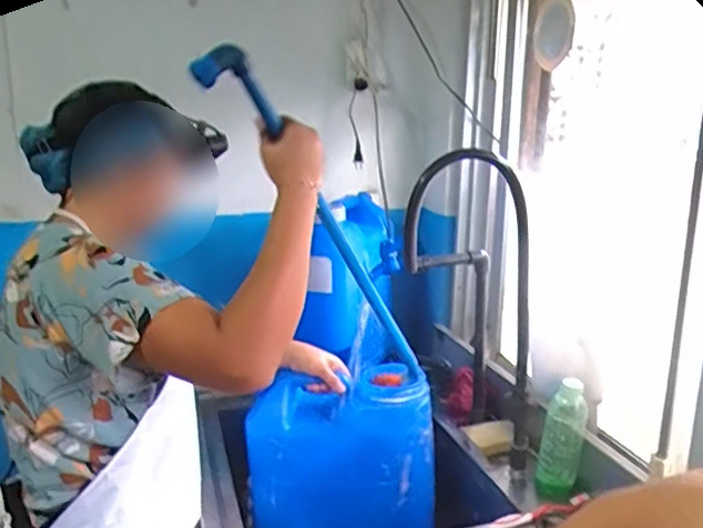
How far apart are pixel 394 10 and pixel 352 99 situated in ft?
0.798

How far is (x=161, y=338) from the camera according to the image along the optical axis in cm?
75.3

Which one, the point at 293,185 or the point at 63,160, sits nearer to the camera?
the point at 293,185

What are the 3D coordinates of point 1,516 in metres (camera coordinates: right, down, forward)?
(-0.480, 0.346, 0.890)

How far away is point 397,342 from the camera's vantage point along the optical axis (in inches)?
42.91

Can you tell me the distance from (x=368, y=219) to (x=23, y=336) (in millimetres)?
758

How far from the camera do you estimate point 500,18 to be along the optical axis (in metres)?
1.412

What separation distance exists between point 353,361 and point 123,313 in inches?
18.12

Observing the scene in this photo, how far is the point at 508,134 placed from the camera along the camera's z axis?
1442mm

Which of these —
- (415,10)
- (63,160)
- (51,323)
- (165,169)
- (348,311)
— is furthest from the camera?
(415,10)

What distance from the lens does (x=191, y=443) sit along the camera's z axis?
89.0 centimetres

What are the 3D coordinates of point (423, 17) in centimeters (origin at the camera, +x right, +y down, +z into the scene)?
(16.6, -57.1, 150.2)

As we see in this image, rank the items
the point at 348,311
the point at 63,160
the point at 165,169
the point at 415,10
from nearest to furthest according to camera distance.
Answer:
the point at 63,160
the point at 165,169
the point at 348,311
the point at 415,10

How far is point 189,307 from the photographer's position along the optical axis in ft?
2.463

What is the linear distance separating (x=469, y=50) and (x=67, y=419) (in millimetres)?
1109

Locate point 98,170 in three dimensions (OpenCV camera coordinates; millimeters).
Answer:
(-355, -131, 908)

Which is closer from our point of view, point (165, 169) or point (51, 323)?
point (51, 323)

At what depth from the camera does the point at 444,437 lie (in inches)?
47.79

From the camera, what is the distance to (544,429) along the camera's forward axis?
3.348ft

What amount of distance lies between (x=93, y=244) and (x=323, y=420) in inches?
19.06

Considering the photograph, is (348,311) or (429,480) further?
(348,311)

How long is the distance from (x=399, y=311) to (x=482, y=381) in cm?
36.5

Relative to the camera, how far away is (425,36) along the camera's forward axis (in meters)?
1.498
